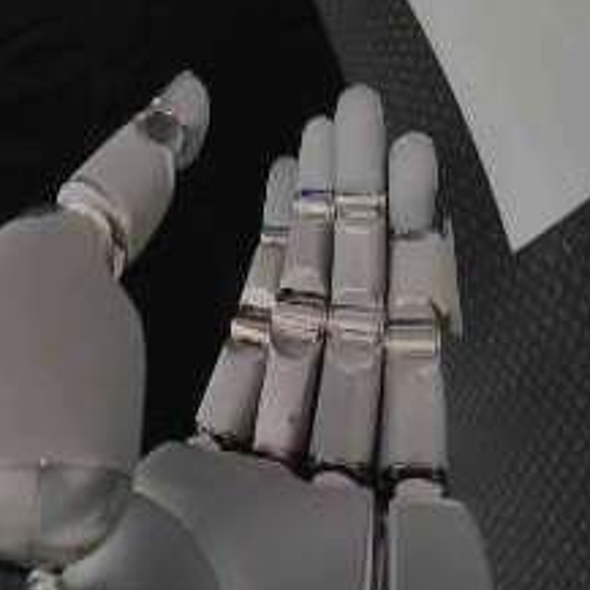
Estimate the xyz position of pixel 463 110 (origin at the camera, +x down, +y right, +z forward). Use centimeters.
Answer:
(-8.1, 10.3, 20.0)

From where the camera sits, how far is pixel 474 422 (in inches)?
9.71

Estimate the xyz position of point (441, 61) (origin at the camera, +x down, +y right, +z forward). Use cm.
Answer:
(-10.8, 9.7, 20.5)

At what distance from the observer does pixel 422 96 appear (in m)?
0.240

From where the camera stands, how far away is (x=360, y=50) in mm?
301

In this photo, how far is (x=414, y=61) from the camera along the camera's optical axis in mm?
237

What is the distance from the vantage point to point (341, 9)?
1.017 ft

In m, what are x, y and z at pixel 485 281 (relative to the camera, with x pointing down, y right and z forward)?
(-0.004, 0.119, 0.221)

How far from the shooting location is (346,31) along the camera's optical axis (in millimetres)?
313

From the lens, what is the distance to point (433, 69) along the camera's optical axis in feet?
0.722

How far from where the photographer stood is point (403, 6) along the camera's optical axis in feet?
0.747

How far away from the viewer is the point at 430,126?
0.241 metres

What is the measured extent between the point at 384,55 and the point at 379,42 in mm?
11
